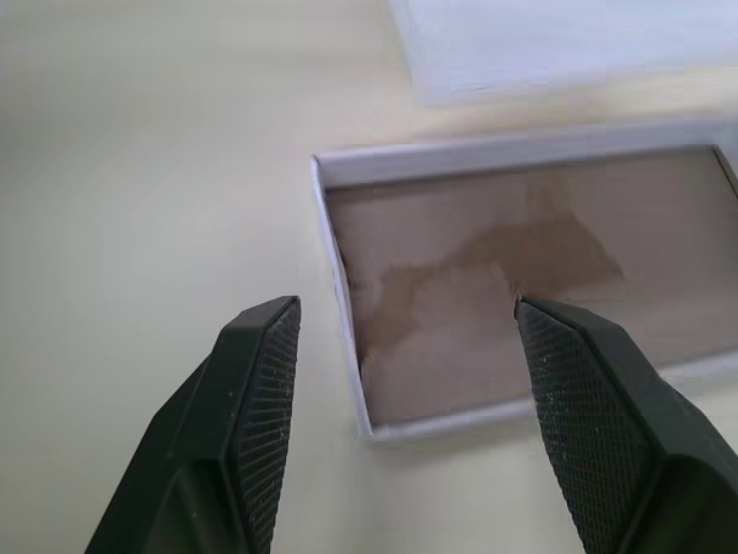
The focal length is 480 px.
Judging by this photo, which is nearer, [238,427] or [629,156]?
[238,427]

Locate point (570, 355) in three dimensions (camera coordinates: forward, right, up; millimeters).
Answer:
(77, 32, -13)

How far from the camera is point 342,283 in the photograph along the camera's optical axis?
0.154 m

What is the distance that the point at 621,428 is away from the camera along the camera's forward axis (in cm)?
6.2

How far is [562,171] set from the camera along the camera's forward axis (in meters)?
0.187

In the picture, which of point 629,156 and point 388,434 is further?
point 629,156

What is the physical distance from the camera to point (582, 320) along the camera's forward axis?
8.0cm

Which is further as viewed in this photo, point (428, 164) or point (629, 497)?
point (428, 164)

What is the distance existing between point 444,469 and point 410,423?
15 mm

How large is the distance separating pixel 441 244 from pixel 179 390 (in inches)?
4.66

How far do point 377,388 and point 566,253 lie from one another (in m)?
0.087

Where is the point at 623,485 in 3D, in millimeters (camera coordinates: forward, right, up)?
(62, 33, -27)

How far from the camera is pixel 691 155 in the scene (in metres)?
0.200

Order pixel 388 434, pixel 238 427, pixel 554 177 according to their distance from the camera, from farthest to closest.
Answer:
1. pixel 554 177
2. pixel 388 434
3. pixel 238 427

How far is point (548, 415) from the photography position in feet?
0.286

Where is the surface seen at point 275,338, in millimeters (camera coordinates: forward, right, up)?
(78, -15, -10)

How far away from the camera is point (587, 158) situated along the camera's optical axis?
189mm

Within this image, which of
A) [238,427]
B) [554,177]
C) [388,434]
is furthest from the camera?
[554,177]

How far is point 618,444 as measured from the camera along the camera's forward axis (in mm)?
63

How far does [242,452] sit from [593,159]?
0.593 feet

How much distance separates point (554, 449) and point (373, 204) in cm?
10.8

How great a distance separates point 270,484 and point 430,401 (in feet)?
0.248

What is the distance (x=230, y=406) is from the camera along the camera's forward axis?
6.2cm
